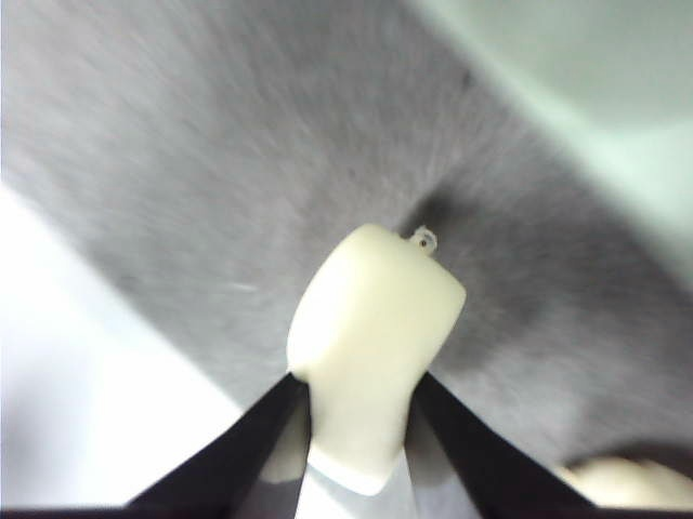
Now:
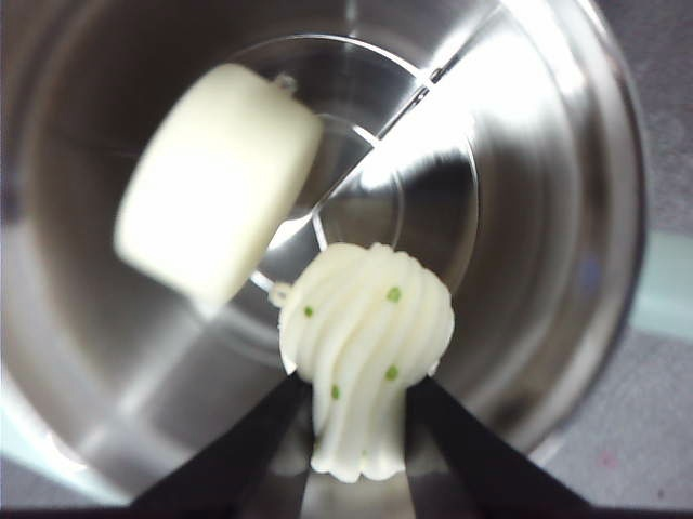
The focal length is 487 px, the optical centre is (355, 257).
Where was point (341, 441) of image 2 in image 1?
out of view
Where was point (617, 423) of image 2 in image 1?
out of view
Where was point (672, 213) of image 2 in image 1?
out of view
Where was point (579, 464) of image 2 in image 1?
out of view
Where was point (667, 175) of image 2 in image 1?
out of view
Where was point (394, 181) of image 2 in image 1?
out of view
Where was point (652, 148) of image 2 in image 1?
out of view
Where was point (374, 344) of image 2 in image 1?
out of view
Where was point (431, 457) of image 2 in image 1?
on the gripper
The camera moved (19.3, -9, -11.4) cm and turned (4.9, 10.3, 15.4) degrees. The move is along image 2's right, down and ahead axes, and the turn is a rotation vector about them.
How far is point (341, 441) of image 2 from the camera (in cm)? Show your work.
Match in image 1: out of view, so can't triangulate
Depth by eye ~ 11.3 cm
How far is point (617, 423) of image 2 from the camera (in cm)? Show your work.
Match in image 1: out of view, so can't triangulate
Depth by eye ~ 26.5 cm
